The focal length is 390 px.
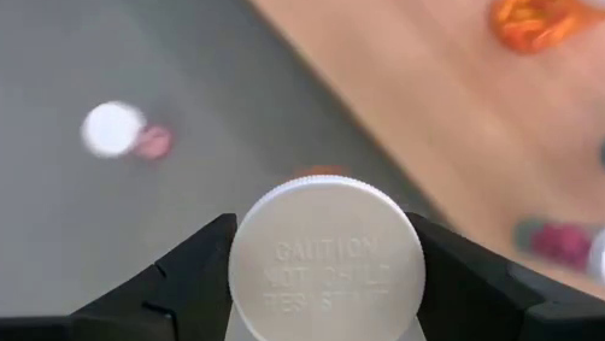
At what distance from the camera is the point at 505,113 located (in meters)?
0.20

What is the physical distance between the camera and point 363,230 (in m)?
0.09

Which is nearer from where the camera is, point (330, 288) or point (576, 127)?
point (330, 288)

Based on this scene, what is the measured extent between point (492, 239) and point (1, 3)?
33.6 cm

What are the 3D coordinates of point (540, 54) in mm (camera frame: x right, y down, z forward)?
(123, -60, 205)

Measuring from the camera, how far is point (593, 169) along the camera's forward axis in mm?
202

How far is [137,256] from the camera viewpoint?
0.24 meters

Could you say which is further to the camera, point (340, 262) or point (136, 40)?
point (136, 40)

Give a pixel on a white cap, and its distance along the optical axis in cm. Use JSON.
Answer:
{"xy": [327, 269], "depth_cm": 9.1}

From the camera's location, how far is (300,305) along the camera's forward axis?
0.09m

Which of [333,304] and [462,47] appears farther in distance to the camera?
[462,47]

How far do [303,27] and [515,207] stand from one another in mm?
144

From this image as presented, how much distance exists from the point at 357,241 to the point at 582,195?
17.0 cm

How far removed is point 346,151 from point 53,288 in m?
0.21

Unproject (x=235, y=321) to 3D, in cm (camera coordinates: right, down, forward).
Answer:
(-4.2, 9.5, 24.3)

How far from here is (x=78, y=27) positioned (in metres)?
0.25

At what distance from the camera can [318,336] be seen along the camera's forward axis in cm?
9.1

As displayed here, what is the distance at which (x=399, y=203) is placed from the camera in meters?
0.25
